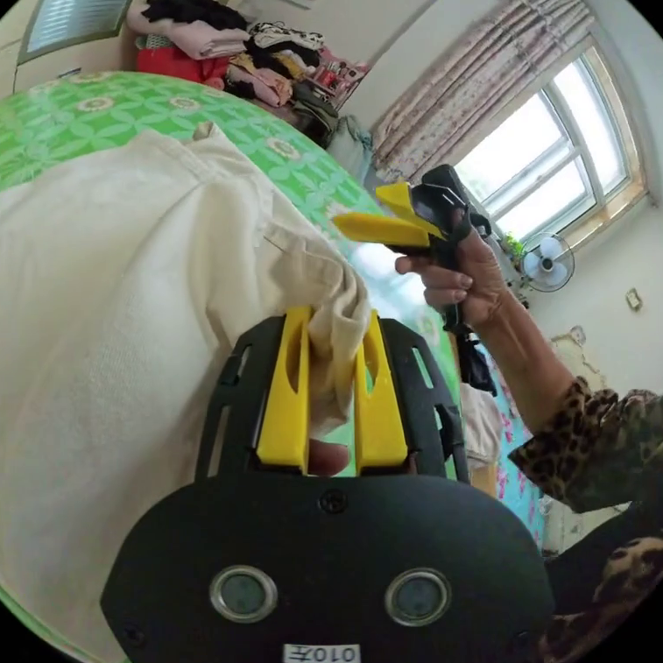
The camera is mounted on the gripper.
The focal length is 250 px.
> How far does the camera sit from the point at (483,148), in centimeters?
176.2
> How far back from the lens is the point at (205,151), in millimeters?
250
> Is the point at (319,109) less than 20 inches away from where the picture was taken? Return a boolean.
false
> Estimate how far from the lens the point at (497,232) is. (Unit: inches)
92.0
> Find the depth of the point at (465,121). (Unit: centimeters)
126.0
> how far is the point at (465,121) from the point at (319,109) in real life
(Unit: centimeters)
110.9
